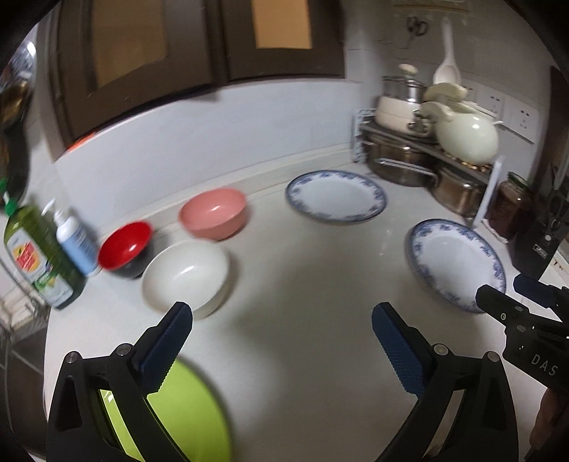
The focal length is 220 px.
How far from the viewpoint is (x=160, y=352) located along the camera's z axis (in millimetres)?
67

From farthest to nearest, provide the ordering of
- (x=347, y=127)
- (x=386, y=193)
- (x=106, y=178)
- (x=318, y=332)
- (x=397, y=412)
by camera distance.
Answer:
(x=347, y=127) > (x=386, y=193) > (x=106, y=178) > (x=318, y=332) > (x=397, y=412)

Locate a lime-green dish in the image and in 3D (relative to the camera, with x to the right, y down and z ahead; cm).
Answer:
(185, 412), at (-10.0, 17.7, 15.8)

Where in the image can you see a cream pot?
(466,135)

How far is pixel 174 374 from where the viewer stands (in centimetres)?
18.9

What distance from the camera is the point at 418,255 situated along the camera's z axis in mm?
292

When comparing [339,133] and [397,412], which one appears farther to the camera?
[339,133]

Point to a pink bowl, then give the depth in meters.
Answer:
[213, 212], 0.402 meters

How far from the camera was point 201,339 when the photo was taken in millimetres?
235

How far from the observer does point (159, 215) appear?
0.394m

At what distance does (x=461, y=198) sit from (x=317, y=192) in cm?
33.1

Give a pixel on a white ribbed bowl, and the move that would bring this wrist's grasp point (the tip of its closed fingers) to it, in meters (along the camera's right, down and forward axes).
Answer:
[185,275], offset (-0.143, 0.016, 0.170)

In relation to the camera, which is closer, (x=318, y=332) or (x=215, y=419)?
(x=215, y=419)

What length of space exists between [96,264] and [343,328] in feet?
1.491

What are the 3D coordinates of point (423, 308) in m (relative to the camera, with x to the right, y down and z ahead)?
(0.186, 0.088, 0.235)

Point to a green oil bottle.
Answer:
(36, 256)

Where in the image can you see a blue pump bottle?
(76, 245)

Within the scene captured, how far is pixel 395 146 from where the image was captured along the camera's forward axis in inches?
16.57

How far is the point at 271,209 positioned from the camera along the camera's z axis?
42.6cm

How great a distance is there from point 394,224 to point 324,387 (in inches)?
12.00

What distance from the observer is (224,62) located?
0.336 metres

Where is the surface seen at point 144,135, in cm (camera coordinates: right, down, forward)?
(-24.8, -19.1, 30.4)
